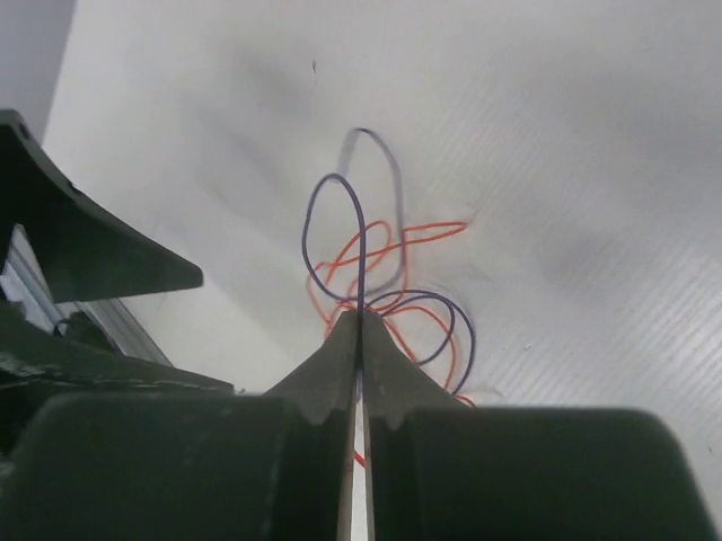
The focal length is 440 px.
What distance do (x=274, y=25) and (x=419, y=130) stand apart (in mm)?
133

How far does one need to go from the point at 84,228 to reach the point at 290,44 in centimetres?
17.4

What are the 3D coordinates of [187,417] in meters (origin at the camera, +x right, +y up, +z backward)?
(-0.013, -0.011, -0.033)

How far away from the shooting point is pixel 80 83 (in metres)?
0.41

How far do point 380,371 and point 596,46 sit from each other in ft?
0.65

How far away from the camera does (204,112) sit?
0.33 meters

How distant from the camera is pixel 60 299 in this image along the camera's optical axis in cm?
22.6

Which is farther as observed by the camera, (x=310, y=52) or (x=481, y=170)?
(x=310, y=52)

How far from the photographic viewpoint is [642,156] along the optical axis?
0.653 ft

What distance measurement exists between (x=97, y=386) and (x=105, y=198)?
31.7cm

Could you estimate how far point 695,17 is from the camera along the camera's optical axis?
18.7 cm

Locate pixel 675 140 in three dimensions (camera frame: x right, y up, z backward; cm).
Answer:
(13.7, 5.9, -19.3)

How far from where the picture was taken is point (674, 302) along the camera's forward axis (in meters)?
0.20

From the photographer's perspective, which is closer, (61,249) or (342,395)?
(342,395)

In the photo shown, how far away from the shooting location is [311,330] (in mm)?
297

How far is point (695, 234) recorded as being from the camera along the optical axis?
19.2 centimetres

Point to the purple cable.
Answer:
(358, 242)
